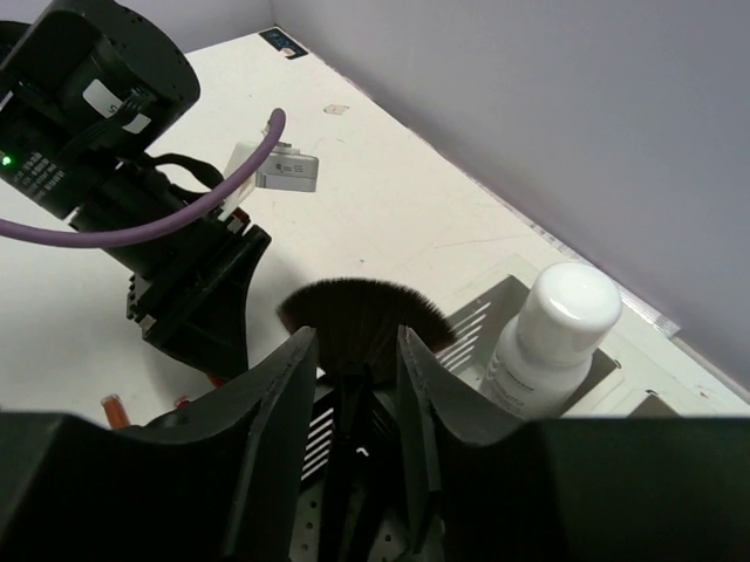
| forward distance from the fingertips along the gripper's axis to the white-capped bottle | 2 centimetres |
| approach-axis distance from the jaw tips to the black brush at [358, 315] | 3 centimetres |
| sideways alignment to the white-capped bottle | right 8 centimetres |
